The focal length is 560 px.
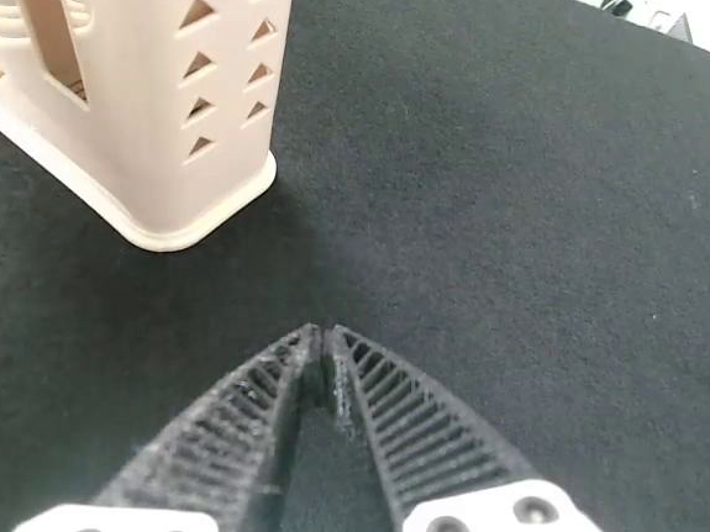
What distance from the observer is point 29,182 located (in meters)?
0.197

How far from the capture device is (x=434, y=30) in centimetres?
28.9

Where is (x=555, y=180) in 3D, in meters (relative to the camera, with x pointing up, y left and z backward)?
(0.039, -0.091, -0.254)

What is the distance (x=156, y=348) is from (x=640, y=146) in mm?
245

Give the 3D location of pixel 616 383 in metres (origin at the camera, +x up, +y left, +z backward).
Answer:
(-0.043, -0.097, -0.209)

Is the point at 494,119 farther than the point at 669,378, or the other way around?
the point at 494,119

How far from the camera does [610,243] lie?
24.3 centimetres

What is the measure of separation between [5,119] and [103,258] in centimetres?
6.5

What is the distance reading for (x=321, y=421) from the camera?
0.561 feet

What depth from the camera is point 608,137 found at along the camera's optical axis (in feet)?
0.909

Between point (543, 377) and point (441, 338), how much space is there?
40 millimetres

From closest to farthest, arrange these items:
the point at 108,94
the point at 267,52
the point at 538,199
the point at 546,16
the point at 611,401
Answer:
the point at 108,94 < the point at 267,52 < the point at 611,401 < the point at 538,199 < the point at 546,16

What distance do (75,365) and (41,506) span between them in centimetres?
3.9

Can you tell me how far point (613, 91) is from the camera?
296 millimetres

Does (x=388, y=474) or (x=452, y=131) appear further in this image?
(x=452, y=131)

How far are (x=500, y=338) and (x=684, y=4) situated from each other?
984 mm

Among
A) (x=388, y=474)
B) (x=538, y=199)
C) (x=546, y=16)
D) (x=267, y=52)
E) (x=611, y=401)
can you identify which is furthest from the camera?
(x=546, y=16)

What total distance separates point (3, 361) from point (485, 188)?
0.188 m

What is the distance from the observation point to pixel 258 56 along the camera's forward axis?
17.2cm

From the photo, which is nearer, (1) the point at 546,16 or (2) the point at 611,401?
(2) the point at 611,401

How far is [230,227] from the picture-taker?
20.5cm

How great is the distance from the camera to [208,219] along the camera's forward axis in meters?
0.197

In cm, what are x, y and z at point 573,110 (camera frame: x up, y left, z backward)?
(7.9, -11.1, -28.2)
